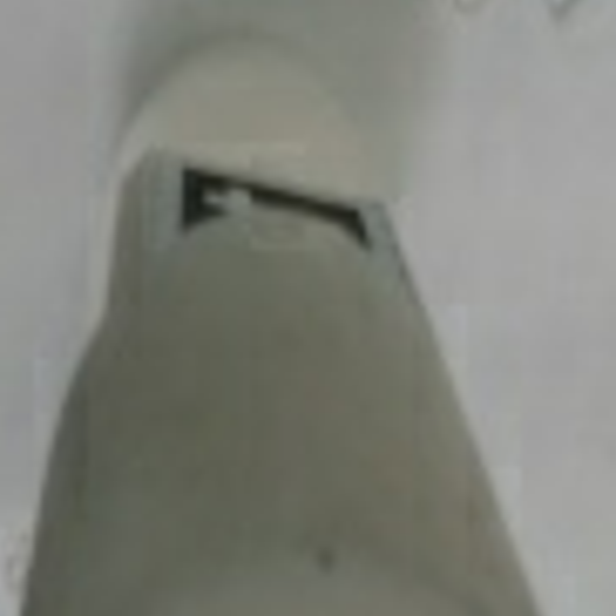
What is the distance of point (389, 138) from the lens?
16.1 centimetres

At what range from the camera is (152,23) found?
156 millimetres

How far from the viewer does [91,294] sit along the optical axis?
161 mm

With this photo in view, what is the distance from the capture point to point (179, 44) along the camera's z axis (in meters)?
0.157

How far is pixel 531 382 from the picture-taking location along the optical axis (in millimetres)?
167

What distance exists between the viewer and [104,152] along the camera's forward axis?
0.158 meters

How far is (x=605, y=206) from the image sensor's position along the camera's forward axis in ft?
0.540

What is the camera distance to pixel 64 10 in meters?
0.155

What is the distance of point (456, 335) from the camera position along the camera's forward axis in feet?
0.545
